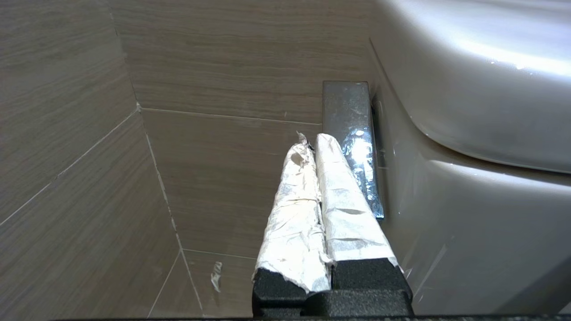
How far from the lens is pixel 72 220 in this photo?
35.0cm

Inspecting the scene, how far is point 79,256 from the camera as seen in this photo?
370 millimetres

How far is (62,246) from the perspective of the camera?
13.45 inches

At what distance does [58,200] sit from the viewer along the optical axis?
0.328 m

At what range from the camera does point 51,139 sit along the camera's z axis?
12.29 inches

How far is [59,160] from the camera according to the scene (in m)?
0.323
